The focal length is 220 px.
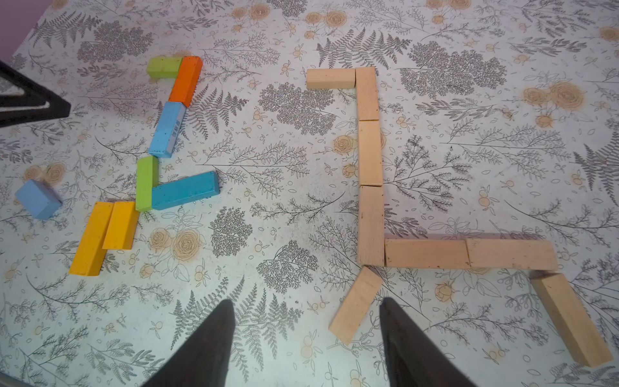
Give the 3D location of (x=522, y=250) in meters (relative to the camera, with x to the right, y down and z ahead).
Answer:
(0.241, 0.063, 0.241)

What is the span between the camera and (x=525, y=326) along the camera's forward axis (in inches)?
9.14

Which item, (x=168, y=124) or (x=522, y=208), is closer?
(x=522, y=208)

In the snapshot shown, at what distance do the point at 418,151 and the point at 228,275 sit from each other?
297 mm

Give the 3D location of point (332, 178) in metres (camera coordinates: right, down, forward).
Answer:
(0.038, -0.014, 0.301)

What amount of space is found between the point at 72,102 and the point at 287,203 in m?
0.435

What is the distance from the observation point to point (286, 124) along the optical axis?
336mm

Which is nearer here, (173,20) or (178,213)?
(178,213)

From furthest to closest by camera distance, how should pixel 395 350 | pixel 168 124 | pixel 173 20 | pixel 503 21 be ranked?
pixel 173 20 > pixel 503 21 > pixel 168 124 > pixel 395 350

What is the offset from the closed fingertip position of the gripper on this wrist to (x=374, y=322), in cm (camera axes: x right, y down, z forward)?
(7.7, 8.9, 15.0)

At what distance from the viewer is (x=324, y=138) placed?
0.322 metres

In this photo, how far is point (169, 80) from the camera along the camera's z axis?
0.385 metres

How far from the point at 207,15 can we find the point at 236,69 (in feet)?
0.505

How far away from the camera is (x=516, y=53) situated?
33.8cm

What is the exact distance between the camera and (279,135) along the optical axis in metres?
0.330

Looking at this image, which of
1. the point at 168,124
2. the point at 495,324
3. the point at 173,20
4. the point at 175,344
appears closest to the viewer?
the point at 495,324

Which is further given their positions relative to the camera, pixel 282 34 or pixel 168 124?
pixel 282 34

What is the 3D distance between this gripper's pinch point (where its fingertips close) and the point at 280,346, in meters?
0.191

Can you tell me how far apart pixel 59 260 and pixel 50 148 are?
0.611ft

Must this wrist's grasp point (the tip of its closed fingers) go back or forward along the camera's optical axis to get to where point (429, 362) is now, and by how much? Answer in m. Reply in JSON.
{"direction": "back", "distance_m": 0.033}

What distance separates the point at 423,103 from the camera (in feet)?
1.066

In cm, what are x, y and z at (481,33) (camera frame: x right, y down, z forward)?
(28.9, -23.9, 35.6)

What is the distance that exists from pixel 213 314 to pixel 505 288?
0.312m

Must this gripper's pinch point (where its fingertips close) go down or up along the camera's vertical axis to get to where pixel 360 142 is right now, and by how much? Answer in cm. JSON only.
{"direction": "up", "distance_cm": 11.2}

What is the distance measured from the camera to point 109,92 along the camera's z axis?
388 mm

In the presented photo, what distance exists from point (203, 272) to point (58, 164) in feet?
1.010

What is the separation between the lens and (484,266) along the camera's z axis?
240 millimetres
